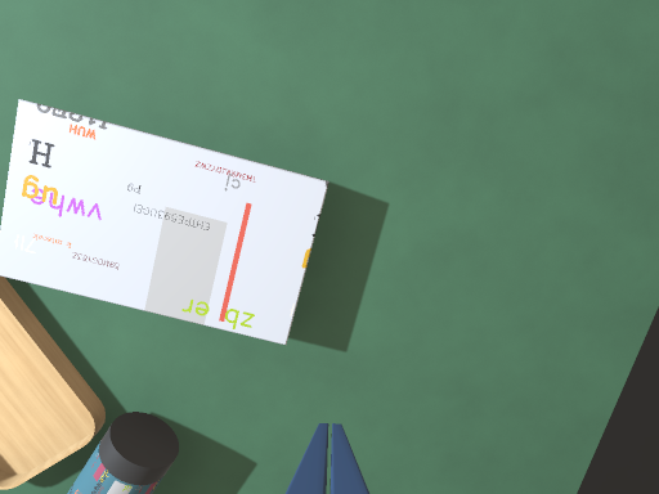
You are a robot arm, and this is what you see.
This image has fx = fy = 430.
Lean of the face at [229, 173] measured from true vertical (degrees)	90°
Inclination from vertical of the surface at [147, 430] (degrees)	0°
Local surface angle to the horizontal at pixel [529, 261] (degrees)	0°
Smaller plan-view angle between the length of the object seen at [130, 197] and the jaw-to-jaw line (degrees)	13°
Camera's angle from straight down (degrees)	10°
